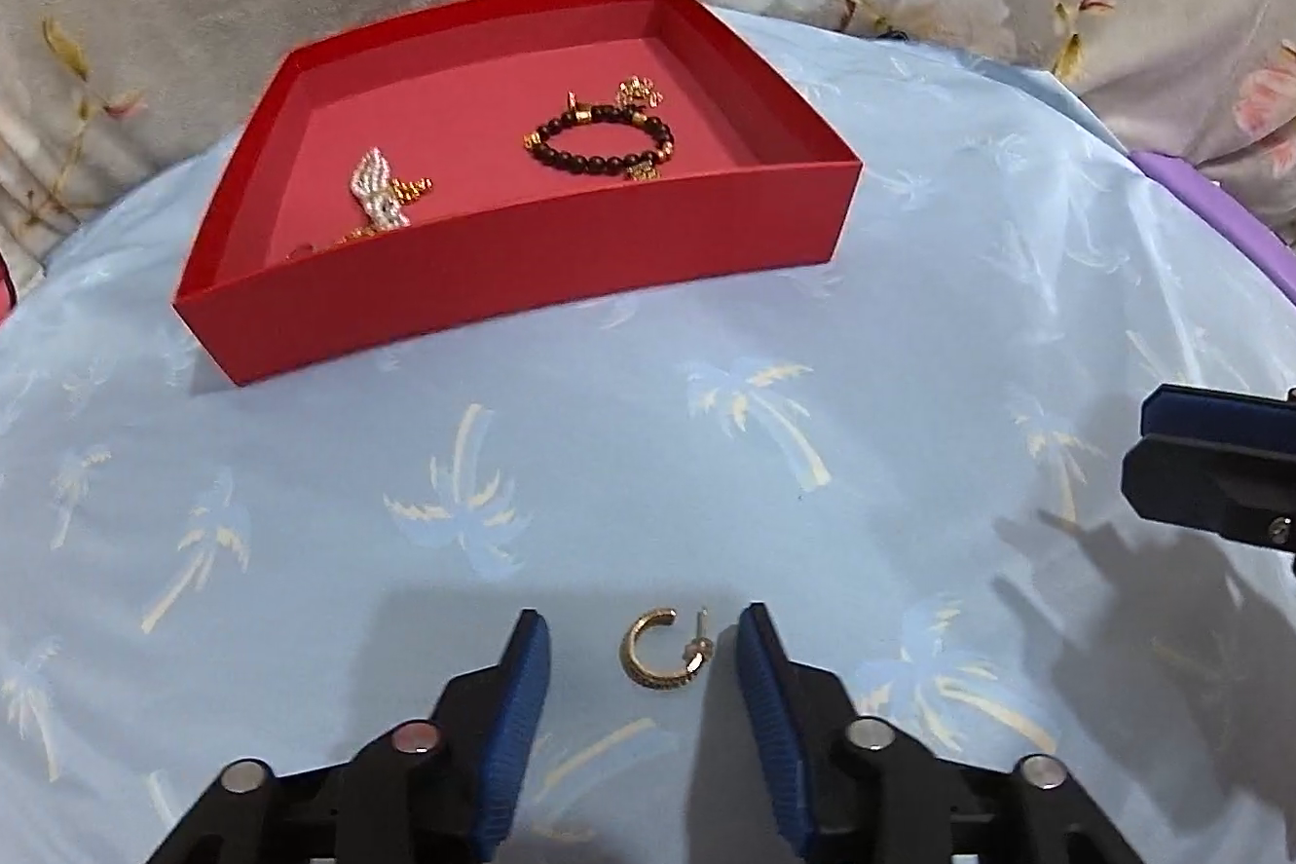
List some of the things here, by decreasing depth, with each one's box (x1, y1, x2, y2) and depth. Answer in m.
- dark beaded bracelet: [524, 77, 675, 180], 0.281 m
- gold hoop earring: [619, 608, 715, 691], 0.125 m

